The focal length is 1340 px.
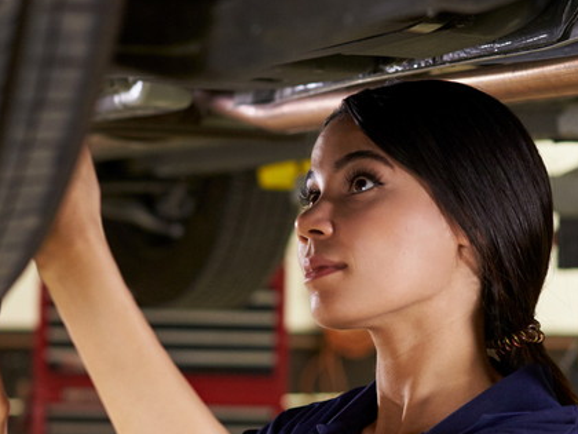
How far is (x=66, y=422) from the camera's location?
335cm

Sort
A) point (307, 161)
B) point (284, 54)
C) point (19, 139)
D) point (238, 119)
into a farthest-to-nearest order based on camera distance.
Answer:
point (307, 161)
point (238, 119)
point (284, 54)
point (19, 139)

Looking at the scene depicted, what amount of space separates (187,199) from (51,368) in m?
0.95

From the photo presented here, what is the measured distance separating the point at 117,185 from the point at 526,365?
145 centimetres

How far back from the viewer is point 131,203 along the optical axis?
2585 mm

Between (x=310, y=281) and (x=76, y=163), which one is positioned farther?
(x=310, y=281)

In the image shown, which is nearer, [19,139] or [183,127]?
[19,139]

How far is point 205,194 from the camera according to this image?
261 cm

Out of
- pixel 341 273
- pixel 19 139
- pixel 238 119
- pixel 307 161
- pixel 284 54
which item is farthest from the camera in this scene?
pixel 307 161

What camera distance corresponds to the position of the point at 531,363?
3.68 feet

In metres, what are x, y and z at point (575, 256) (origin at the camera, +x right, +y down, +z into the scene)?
(0.57, 0.08, 2.64)

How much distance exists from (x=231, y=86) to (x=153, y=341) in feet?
0.72

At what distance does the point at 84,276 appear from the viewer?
831mm

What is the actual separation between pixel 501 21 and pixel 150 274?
1.56m

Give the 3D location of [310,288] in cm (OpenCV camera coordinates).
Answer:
(2, 6, 107)

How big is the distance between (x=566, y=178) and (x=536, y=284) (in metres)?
1.37

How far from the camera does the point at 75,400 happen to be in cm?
336

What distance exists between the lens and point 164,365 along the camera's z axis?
0.83 meters

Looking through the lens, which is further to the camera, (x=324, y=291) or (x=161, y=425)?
(x=324, y=291)

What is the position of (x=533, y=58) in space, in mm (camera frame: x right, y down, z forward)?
(239, -155, 1302)

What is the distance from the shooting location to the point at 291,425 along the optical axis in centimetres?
124

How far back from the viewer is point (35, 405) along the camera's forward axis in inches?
133

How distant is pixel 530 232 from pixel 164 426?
1.40 ft
